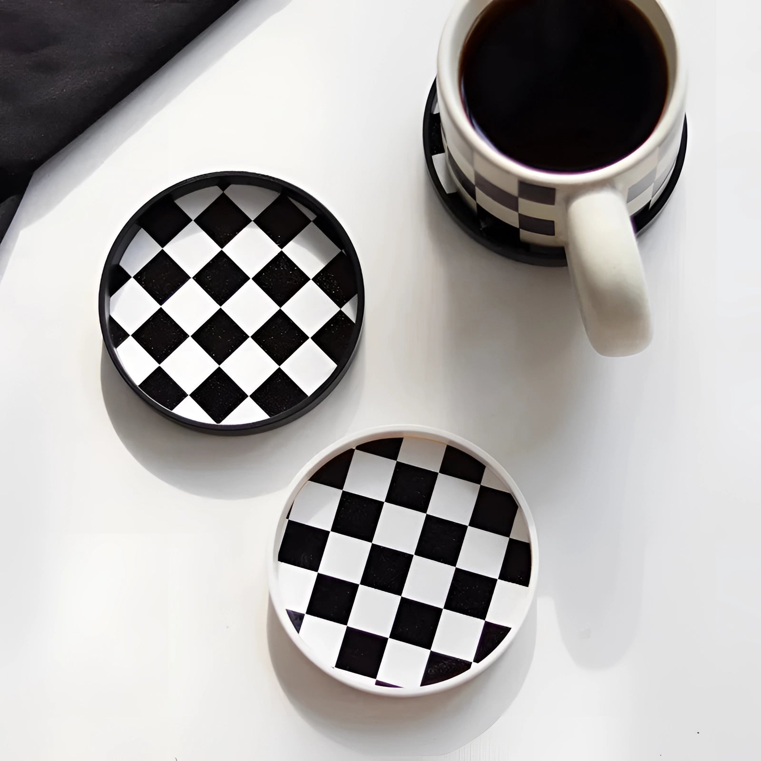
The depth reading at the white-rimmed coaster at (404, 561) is 47.5 centimetres.
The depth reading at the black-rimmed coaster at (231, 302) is 48.4 centimetres.
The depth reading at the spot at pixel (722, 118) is 48.6 centimetres.
